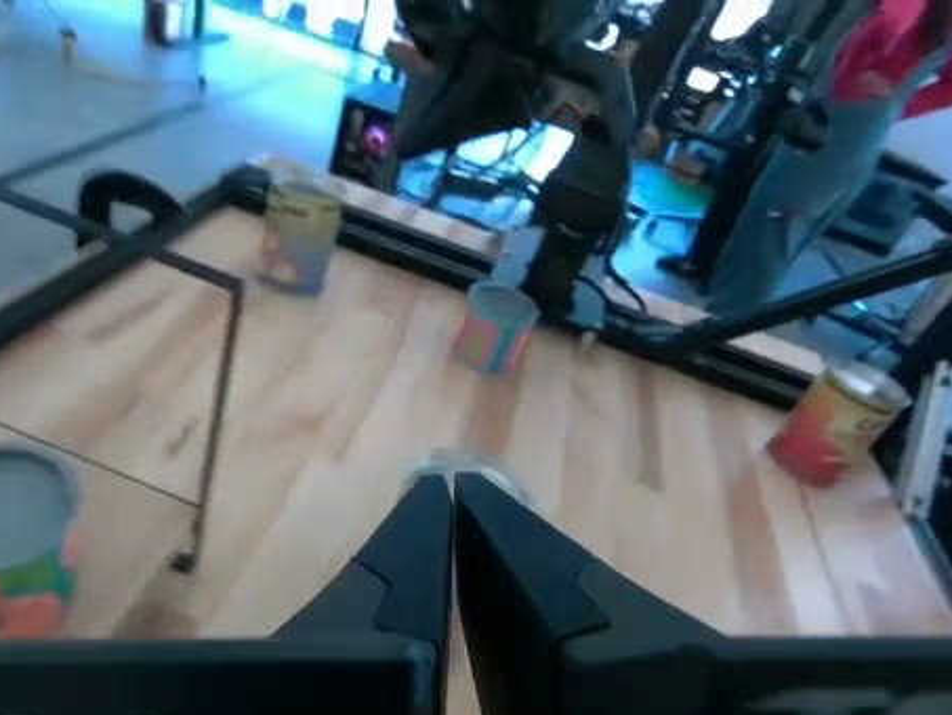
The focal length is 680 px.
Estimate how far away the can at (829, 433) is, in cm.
57.3
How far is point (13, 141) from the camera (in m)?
2.715
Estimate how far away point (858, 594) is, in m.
0.507
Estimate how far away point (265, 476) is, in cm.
44.5
